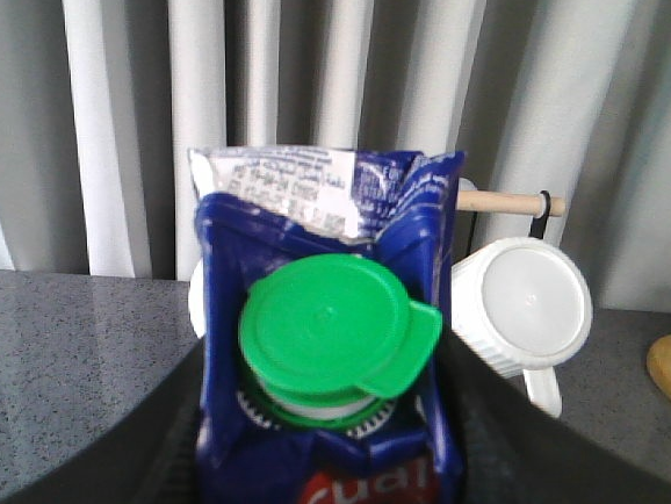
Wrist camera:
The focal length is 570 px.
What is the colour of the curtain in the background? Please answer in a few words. Light grey or white
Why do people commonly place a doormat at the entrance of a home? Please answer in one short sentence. People place a doormat at the entrance so that dirt and moisture can be wiped from shoes.
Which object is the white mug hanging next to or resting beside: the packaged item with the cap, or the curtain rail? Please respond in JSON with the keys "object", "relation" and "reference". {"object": "white mug", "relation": "next to", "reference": "packaged item with the cap"}
Distance from camera: which is greater, pixel x=128, y=477 or pixel x=5, y=436? Pixel x=5, y=436 is further away.
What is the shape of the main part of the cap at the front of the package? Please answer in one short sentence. The main part of the cap is round.
Which lies at the greater depth: pixel x=91, y=62 or pixel x=449, y=361? Pixel x=91, y=62 sits farther back.
Say the depth of the green cap at pixel x=325, y=333. Maybe 3.5 inches.
